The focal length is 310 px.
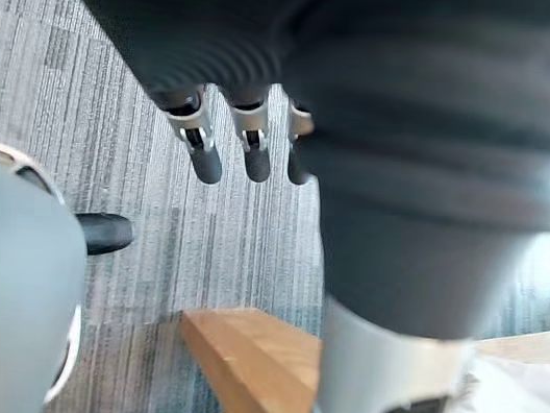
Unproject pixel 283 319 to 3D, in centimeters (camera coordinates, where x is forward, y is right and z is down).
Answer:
(63.1, 1.8, 22.7)

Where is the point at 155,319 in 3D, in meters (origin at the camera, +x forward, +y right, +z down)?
(0.544, -0.206, 0.195)

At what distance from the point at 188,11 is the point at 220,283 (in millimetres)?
566

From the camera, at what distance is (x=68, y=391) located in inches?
19.15

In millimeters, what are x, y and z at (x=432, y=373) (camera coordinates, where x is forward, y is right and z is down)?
(67, 34, 36)

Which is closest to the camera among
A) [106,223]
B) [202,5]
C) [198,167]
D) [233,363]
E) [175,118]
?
[202,5]

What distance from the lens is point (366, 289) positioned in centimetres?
6.7

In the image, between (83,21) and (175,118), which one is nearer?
(175,118)

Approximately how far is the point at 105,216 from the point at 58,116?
17.9 centimetres

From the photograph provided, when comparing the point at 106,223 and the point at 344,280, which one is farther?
the point at 106,223

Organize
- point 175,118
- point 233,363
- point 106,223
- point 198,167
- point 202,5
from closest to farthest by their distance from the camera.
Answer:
point 202,5, point 175,118, point 198,167, point 233,363, point 106,223

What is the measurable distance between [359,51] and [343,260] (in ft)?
0.135

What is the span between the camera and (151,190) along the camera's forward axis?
0.563 m

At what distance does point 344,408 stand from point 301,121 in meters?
0.112

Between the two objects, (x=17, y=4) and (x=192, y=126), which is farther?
(x=17, y=4)

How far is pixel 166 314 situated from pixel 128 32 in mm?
554

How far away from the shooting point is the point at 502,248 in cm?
5.7

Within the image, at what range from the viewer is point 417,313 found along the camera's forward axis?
2.52 inches

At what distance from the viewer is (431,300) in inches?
2.46

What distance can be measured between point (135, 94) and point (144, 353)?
446mm

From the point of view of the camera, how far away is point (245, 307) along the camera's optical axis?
605mm

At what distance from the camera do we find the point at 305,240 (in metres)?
0.669

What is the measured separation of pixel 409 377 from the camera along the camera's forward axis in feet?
0.222
